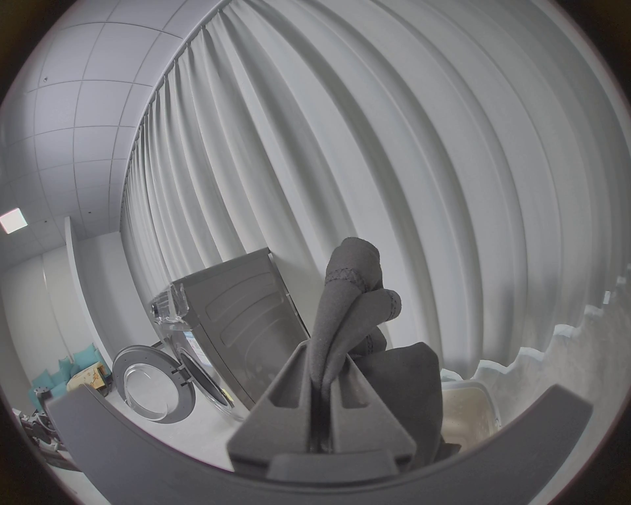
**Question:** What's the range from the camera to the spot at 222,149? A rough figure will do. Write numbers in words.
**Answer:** seventy-five centimetres

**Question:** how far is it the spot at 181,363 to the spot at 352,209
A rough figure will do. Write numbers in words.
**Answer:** one hundred five centimetres

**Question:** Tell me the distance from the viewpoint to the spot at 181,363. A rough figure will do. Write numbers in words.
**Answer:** sixty centimetres

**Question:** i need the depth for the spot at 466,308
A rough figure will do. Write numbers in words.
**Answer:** forty-three centimetres

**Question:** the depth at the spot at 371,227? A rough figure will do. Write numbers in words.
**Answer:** fifty-five centimetres

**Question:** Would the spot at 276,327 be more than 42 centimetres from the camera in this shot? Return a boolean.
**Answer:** true

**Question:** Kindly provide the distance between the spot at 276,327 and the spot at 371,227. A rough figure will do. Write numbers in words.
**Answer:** forty-nine centimetres

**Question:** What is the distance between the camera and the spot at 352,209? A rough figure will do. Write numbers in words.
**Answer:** fifty-nine centimetres

